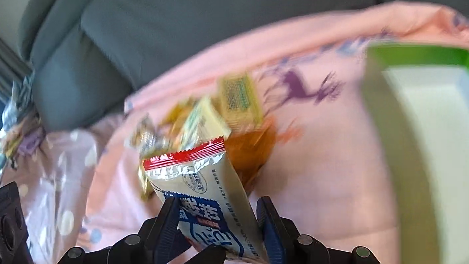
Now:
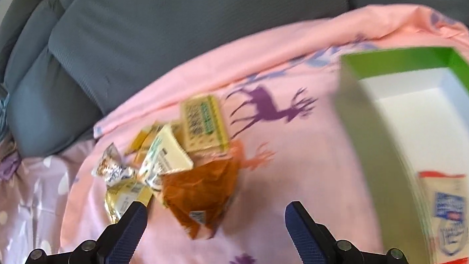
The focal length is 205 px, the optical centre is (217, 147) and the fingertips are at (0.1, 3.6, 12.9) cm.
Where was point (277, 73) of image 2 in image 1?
[308, 59]
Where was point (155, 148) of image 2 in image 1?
[193, 118]
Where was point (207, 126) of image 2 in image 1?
[243, 101]
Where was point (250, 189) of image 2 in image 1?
[282, 160]
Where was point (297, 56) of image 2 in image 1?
[327, 43]
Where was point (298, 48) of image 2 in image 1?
[329, 36]
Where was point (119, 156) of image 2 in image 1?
[153, 127]
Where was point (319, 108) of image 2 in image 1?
[346, 93]
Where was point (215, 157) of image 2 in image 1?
[251, 128]
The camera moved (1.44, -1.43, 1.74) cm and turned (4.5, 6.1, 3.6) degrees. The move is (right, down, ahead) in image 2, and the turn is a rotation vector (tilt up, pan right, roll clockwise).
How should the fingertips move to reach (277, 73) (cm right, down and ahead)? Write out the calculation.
Same point in image 1: (308, 59)
Lens distortion: too large to triangulate
Depth ≈ 27.5 cm
Right of the camera ≈ 8.7 cm
Down from the camera ≈ -10.8 cm
From the fingertips = (right, down, depth) - fingertips = (8.7, -10.8, 27.5) - (0.1, 3.6, 12.9) = (8.6, -14.4, 14.6) cm
Between the fingers? no
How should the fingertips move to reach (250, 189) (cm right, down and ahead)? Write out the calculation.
Same point in image 1: (282, 160)
Lens distortion: small
Without the rotation = (282, 160) rotated by (-4.5, -6.1, -3.6) degrees = (260, 172)
Disparity in y = 172 - 189 = -17 px
Pixels from centre = 172 - 147 = 25 px
Depth = (focal length · move down - pixels from centre · move ahead) / disparity = (205 · (-1.43) - 25 · 1.74) / (-17) = (-293.15 - 43.5) / (-17) = -336.65 / (-17) = 19.8 cm
Right of the camera = (x - centre x) · depth / focal length = (250 - 217) · 19.8 / 205 = 3.2 cm
Down from the camera = (y - centre y) · depth / focal length = (189 - 147) · 19.8 / 205 = 4.1 cm
From the fingertips = (right, down, depth) - fingertips = (3.2, 4.1, 19.8) - (0.1, 3.6, 12.9) = (3.1, 0.5, 6.9) cm
Between the fingers? no
